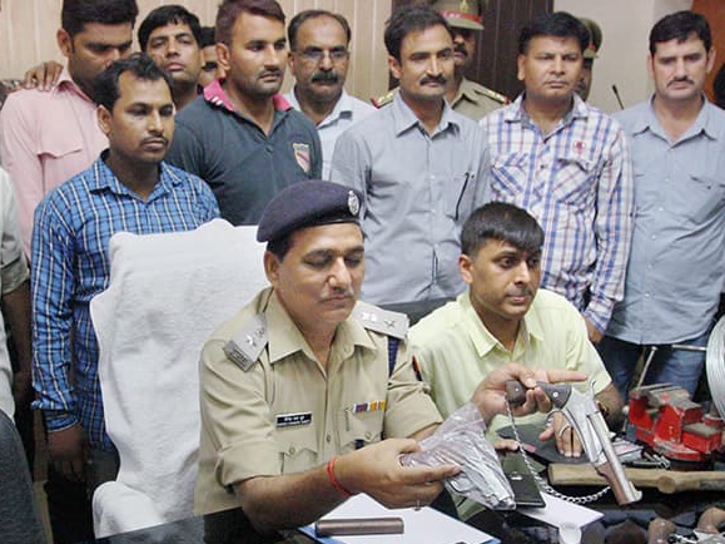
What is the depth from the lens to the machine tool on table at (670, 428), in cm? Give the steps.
Opposite edges: (632, 391), (712, 456)
Physical size across the view ≈ 27.2 cm
Size in pixels = √((712 − 632)² + (456 − 391)²) = 103 px
Focal length ≈ 940 px
Distance from the camera = focal length × physical size / size in pixels = 940 × 27.2 / 103 = 248.2 cm
